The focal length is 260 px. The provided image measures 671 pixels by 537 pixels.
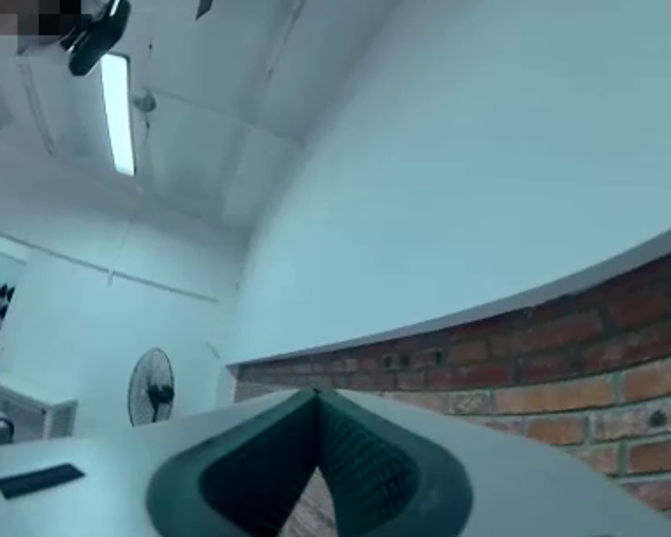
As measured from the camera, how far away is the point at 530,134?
39.6 cm

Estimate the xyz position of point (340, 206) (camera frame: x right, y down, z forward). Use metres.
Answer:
(0.022, -0.245, 1.041)

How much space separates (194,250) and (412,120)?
104.92 inches

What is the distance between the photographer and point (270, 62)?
144.7 cm

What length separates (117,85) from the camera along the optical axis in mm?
1215

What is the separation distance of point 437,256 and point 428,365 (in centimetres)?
29.4

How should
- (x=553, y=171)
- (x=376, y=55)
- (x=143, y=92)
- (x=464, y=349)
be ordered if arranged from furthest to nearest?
1. (x=143, y=92)
2. (x=376, y=55)
3. (x=464, y=349)
4. (x=553, y=171)

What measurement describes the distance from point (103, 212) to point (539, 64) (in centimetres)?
348.2

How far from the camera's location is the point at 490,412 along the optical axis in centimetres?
47.2

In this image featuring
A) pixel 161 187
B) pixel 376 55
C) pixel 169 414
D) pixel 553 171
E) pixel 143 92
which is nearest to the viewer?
pixel 553 171

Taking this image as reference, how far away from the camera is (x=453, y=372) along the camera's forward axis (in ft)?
1.91

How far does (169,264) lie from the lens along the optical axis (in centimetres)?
252.0

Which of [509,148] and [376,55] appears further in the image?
[376,55]

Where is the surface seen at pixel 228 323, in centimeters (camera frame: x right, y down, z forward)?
(-112.1, 58.3, 265.4)

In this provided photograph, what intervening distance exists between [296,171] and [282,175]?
46.3 centimetres

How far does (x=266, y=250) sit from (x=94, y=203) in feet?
7.14

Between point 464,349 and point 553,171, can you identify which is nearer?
point 553,171

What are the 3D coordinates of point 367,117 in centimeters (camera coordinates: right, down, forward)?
(14.1, -65.1, 104.4)

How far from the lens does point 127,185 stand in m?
2.47

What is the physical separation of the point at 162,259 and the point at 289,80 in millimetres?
2149

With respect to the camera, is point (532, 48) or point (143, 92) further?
point (143, 92)

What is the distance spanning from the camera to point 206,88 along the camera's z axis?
158.3 centimetres

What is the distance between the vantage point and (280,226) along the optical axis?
1.84m
